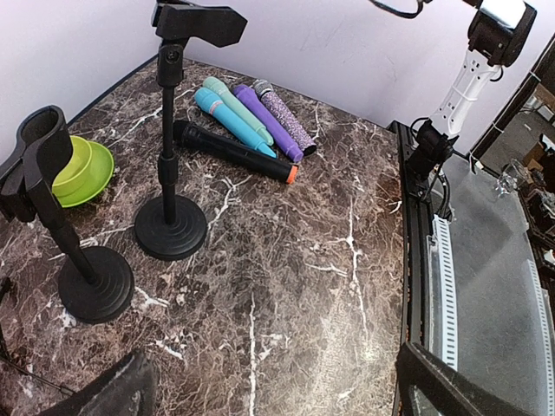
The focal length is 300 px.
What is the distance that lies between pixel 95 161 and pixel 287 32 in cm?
58.4

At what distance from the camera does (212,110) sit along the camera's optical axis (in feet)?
1.91

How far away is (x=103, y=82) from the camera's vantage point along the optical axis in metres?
0.59

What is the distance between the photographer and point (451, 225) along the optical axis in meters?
0.59

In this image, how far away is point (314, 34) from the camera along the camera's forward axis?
27.21 inches

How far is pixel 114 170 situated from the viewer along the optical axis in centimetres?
46.5

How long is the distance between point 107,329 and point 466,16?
96.0 cm

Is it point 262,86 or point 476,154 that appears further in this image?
point 476,154

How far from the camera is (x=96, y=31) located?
0.48m

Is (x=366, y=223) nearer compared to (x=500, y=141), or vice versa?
(x=366, y=223)

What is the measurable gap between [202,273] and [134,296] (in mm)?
99

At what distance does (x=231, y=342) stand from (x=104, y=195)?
30.1 centimetres

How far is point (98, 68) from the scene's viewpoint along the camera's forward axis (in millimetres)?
547

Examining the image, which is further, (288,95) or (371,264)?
(288,95)

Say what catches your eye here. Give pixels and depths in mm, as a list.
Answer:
- black microphone (234,152): 518 mm

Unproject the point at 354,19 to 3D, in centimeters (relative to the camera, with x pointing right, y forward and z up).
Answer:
(21.3, 63.0, 48.2)

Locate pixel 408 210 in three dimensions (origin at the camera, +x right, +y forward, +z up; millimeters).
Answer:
(288, 579, -2)

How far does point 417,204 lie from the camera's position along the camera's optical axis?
0.60m
